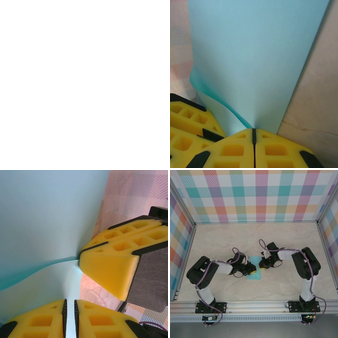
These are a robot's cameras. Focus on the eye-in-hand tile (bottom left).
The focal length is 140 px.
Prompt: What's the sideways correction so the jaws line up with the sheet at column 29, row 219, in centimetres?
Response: 1.8 left

